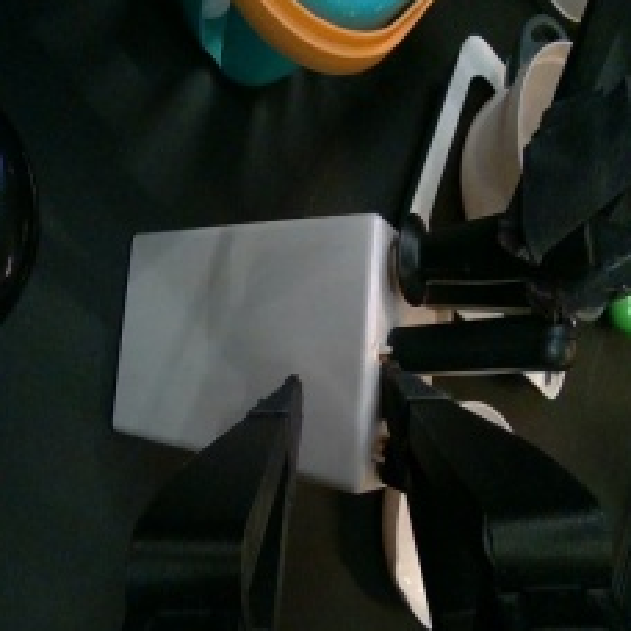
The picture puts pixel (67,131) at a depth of 8.3 inches.
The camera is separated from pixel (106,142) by 8.6 inches.
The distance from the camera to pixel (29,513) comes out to 7.9 inches.
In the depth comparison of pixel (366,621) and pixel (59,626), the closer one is pixel (59,626).
